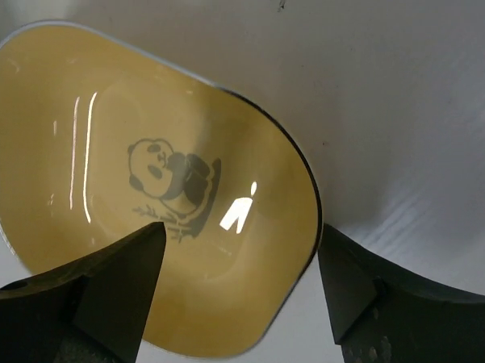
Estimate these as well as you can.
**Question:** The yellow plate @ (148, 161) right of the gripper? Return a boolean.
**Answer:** false

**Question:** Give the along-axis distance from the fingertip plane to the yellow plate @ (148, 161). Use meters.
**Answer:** About 0.033 meters, forward only.

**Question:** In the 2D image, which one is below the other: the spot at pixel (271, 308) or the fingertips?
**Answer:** In the 2D image, the spot at pixel (271, 308) is below the fingertips.

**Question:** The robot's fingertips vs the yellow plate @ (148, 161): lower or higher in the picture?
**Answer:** The robot's fingertips are lower in the picture.

